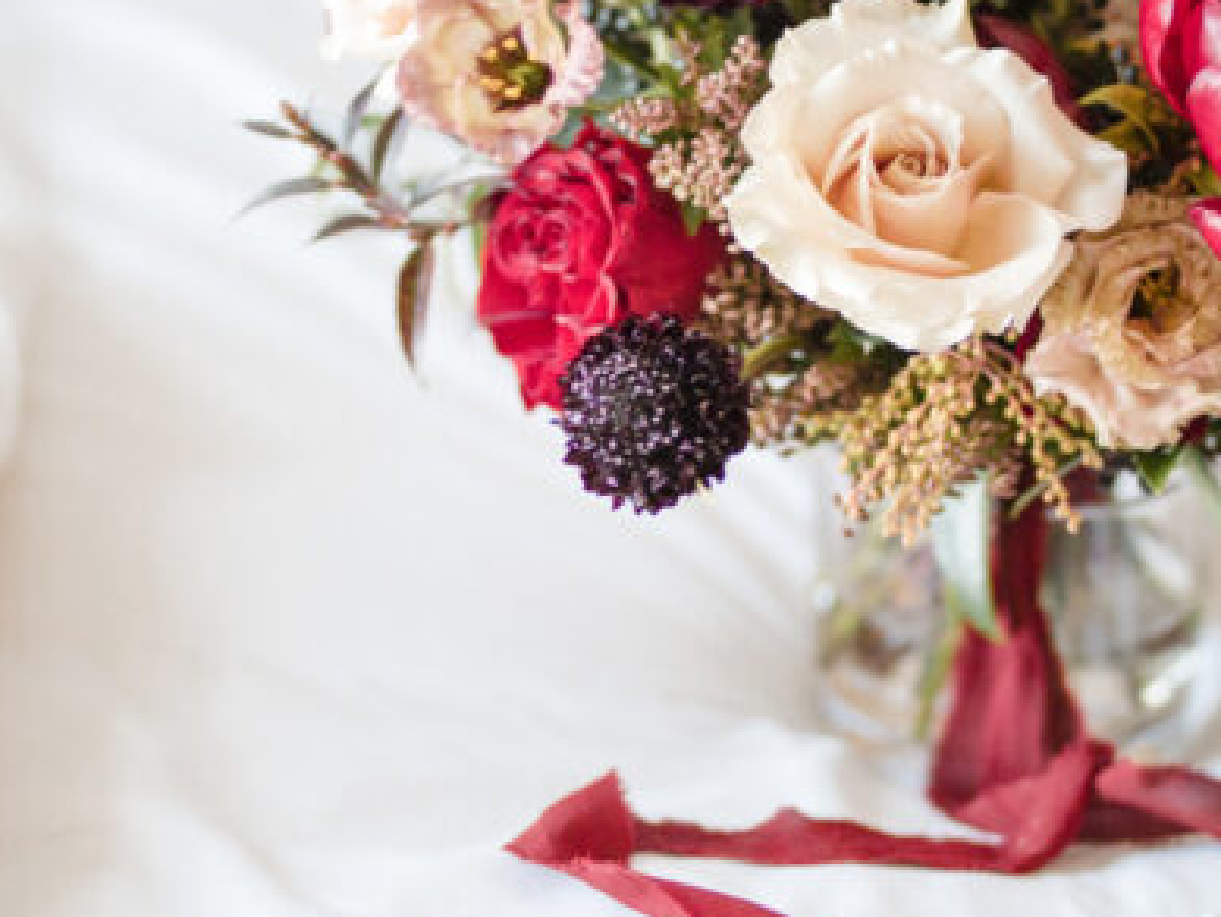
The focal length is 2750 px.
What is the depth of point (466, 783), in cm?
74.5
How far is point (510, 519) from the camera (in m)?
0.856
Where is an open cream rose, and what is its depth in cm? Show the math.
Pixel: (914, 174)
Opposite edges: (758, 105), (1065, 240)
Size in the image = sqrt((1065 - 758)**2 + (240 - 105)**2) = 335 px
Physical size ~ 7.1 cm
Distance = focal length * physical size / size in the image = 2750 * 7.1 / 335 = 58.3 cm
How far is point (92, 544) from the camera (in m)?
0.808
